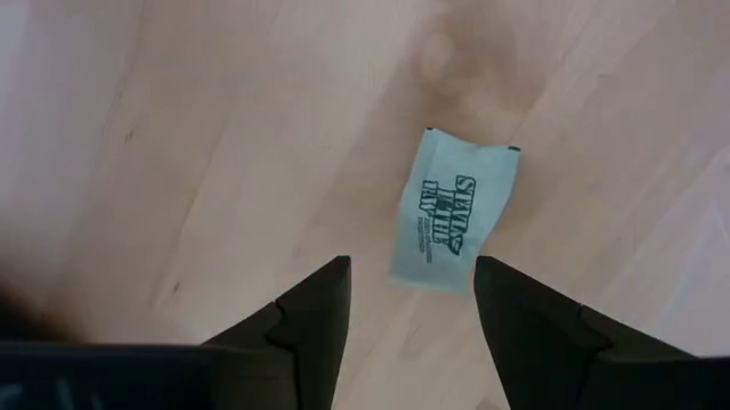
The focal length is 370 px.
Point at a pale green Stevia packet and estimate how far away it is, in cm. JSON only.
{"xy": [447, 213], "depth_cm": 13.3}
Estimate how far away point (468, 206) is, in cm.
13.1
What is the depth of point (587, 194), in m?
0.13
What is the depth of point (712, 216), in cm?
12.7
